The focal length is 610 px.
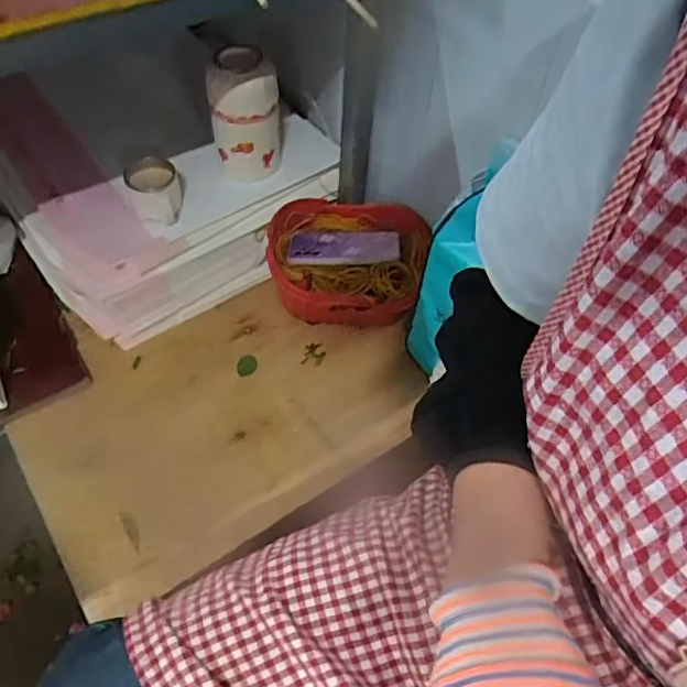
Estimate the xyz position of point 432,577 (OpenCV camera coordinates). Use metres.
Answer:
(0.062, 0.163, 0.426)

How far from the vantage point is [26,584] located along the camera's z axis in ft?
3.204

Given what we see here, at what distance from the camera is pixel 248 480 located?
0.781 meters

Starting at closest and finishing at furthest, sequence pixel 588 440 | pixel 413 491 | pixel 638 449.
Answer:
pixel 638 449
pixel 588 440
pixel 413 491

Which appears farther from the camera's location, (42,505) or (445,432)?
(42,505)

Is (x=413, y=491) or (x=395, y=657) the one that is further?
(x=413, y=491)

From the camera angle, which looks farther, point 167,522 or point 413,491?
point 167,522

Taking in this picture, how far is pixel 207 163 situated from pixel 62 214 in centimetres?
21.8

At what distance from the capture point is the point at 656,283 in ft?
0.700

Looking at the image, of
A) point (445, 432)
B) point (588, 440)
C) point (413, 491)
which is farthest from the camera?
point (413, 491)

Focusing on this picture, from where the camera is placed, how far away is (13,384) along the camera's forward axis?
81.6cm

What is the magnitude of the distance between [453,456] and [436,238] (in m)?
0.441

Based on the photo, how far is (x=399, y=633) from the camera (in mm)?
430

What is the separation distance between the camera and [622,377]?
223mm

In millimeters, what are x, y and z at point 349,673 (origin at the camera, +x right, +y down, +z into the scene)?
(4, 226, 420)

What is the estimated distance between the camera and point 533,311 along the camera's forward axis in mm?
310

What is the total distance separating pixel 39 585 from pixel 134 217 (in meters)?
0.617

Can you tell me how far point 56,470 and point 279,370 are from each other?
313 millimetres

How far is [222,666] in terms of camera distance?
1.451 ft

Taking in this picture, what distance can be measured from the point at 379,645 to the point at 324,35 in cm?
70.0

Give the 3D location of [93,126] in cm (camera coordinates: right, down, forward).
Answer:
(-32.9, -28.6, 80.3)

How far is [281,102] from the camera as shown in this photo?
87.0cm

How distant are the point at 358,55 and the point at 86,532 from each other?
0.660 m
